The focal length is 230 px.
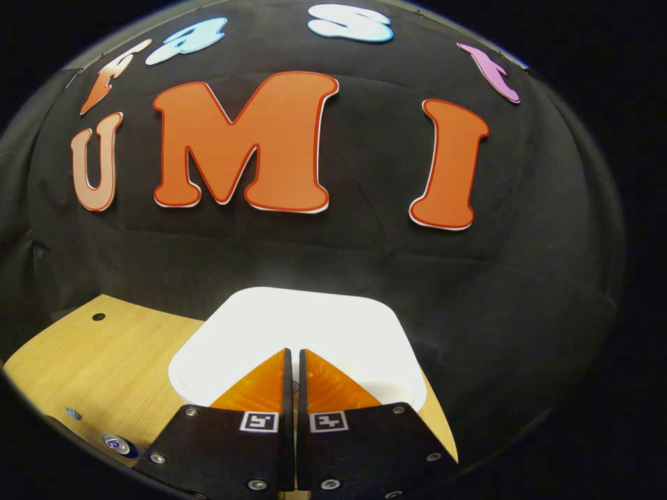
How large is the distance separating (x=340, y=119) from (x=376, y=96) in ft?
0.286

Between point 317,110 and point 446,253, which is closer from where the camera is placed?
point 317,110

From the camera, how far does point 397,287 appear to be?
448mm

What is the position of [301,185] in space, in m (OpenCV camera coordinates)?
(-0.049, -0.122, 0.349)

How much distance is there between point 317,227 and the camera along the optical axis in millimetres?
385

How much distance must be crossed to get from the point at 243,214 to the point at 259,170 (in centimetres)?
9.5

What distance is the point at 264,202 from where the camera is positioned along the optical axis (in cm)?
35.7

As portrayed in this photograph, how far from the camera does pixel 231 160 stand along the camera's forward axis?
31.8 cm

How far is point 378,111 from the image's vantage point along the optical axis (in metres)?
0.299

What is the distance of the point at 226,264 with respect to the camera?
1.360 ft

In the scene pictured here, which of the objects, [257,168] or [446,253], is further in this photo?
[446,253]

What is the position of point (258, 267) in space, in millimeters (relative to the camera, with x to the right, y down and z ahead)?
(-146, 38, 418)

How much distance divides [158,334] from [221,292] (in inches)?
9.59

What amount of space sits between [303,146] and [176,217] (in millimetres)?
295

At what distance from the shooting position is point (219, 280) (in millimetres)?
431

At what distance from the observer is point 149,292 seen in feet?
1.462

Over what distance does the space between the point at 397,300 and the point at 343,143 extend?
368 mm

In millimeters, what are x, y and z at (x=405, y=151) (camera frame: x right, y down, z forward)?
(130, -188, 331)

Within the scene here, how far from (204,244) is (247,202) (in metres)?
0.141

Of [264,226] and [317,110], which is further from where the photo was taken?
[264,226]

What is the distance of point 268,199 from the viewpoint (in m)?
0.356
